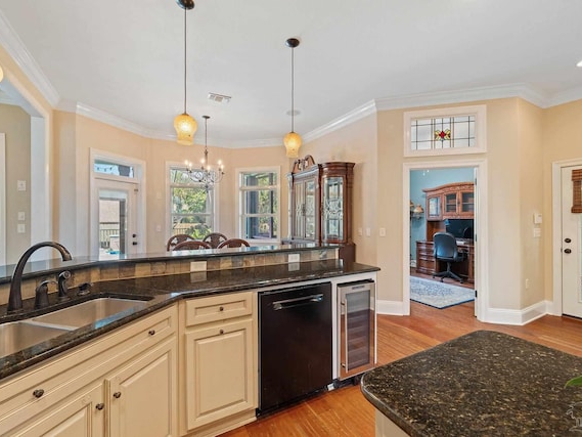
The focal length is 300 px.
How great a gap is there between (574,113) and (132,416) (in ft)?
17.8

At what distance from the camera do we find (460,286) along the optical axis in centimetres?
561

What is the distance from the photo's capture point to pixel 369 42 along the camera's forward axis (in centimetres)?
273

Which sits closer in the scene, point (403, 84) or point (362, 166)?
point (403, 84)

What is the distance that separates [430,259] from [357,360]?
199 inches

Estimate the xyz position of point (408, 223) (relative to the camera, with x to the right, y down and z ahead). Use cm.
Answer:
(160, 7, 401)

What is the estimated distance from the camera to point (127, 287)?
1914 millimetres

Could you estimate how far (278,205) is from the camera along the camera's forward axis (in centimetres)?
622

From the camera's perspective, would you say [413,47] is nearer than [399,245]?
Yes

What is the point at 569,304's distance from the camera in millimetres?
3839

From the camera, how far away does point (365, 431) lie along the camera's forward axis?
1911 mm

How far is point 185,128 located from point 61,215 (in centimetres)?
275

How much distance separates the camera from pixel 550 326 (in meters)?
3.56

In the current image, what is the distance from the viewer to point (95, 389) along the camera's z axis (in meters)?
1.25

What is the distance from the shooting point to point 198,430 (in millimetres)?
1821

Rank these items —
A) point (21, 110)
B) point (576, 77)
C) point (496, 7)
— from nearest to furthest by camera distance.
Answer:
point (496, 7) → point (576, 77) → point (21, 110)

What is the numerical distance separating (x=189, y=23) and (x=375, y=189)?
2.86 m

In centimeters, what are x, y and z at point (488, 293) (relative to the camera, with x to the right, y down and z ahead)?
(251, 95, 373)

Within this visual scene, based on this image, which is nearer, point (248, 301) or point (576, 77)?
point (248, 301)

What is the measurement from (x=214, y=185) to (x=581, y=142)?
5.81 meters

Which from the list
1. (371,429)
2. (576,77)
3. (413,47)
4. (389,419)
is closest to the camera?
(389,419)

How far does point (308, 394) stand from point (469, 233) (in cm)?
546

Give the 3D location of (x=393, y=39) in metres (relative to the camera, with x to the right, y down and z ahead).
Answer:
(0.93, -1.62, 2.68)
